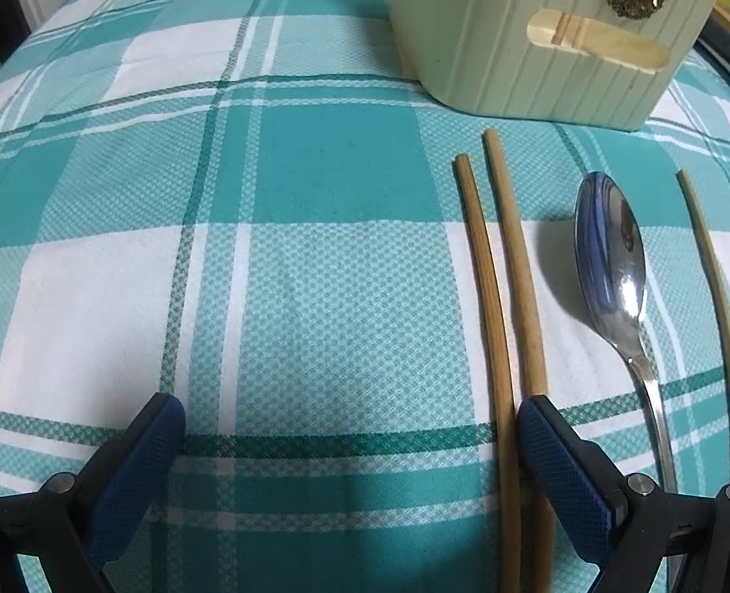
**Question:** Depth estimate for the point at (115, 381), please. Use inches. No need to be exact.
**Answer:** 4

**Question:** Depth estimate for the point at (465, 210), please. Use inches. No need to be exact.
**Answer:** 6

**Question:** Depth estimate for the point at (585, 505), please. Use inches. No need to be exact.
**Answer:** 3

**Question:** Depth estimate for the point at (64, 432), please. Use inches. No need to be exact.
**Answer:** 4

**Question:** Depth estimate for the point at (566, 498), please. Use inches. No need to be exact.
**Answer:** 3

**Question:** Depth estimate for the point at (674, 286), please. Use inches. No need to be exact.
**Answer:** 6

